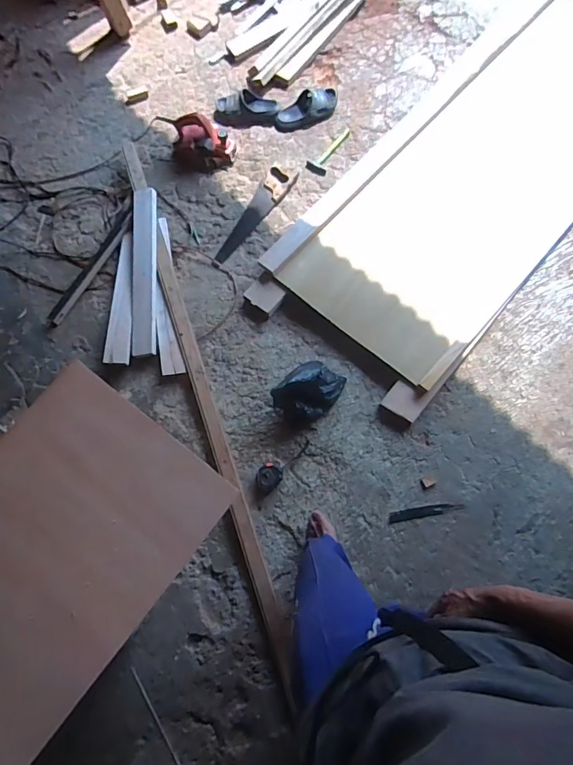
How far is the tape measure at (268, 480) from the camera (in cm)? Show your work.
Edges: (267, 462), (267, 496)
True size ≈ 10.6 cm
Apparent size = 496 − 462 = 34 px
Focal length ≈ 440 px
Distance from the camera = focal length × true size / apparent size = 440 × 10.6 / 34 = 137.2 cm
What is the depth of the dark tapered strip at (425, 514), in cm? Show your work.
Edges: (388, 519), (462, 504)
True size ≈ 23.1 cm
Apparent size = √((462 − 388)² + (519 − 504)²) = 76 px
Distance from the camera = focal length × true size / apparent size = 440 × 23.1 / 76 = 133.7 cm
